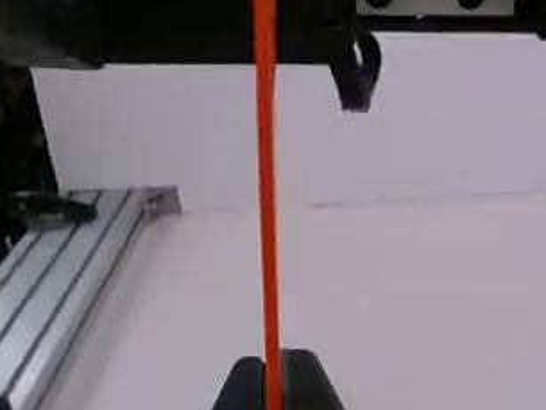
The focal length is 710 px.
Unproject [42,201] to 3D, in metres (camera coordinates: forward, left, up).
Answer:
(0.837, 0.274, 0.005)

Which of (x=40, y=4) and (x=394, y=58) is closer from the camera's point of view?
(x=40, y=4)

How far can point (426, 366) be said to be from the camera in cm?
61.3

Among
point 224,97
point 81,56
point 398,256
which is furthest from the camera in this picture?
point 224,97

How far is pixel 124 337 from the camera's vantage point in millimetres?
694

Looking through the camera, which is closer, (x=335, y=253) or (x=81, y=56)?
(x=81, y=56)

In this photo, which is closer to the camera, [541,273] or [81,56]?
[81,56]

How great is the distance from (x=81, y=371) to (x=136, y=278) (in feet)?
0.49

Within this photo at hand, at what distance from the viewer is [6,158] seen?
188.7cm

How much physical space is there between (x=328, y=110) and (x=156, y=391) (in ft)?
1.24

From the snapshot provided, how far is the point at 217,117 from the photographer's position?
844mm

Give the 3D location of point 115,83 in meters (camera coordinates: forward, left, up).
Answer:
(0.835, 0.189, 0.147)

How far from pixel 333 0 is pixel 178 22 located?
3.2 cm

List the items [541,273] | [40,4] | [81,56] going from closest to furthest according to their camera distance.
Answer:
[40,4], [81,56], [541,273]

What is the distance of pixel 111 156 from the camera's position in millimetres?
882

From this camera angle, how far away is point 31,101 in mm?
1801

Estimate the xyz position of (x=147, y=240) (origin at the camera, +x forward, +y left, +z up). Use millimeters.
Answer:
(855, 151, -41)

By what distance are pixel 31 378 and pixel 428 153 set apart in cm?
50.2

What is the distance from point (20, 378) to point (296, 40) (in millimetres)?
544

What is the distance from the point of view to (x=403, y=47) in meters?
0.79

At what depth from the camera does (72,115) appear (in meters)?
0.86

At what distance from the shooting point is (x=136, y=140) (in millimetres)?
869

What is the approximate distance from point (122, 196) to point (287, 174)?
8.17 inches
